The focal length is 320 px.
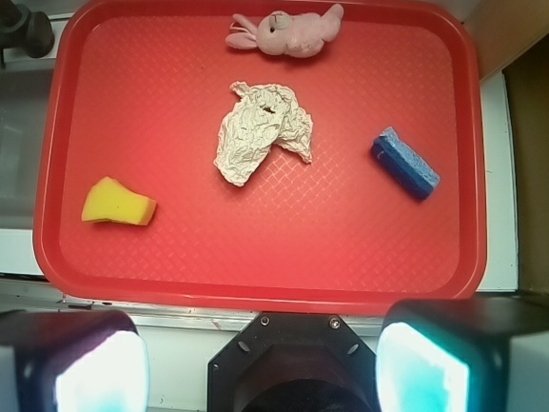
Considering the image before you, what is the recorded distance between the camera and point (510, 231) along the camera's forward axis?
1.056 ft

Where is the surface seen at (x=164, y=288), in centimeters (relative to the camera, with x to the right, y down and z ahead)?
(-10.2, 7.7, 28.2)

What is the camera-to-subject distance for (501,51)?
294 mm

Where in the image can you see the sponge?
(117, 203)

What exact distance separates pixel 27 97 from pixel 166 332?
294mm

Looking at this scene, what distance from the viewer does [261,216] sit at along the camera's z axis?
30.4 cm

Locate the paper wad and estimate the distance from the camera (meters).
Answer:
(262, 131), 0.296 meters

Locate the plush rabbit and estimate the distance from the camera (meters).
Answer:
[285, 32], 0.305 meters

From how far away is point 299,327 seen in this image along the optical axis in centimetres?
28.5

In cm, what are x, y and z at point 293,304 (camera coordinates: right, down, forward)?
(1.7, 8.8, 27.8)

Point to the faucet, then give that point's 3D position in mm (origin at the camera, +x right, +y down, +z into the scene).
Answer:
[4,22], at (-270, -187, 271)

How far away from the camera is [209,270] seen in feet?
0.97

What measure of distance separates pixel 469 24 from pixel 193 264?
382 mm

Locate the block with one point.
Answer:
(404, 163)

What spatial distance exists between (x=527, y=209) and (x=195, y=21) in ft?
1.29

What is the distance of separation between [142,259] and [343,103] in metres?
0.25

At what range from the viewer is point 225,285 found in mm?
294

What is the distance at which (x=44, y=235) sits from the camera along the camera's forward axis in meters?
0.28

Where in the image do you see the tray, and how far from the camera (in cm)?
(466, 155), 31.5 cm

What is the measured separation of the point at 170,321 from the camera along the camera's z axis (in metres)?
0.29
